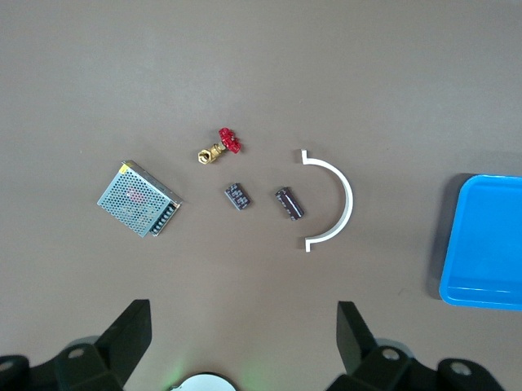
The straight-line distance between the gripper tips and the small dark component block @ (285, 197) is 0.436 m.
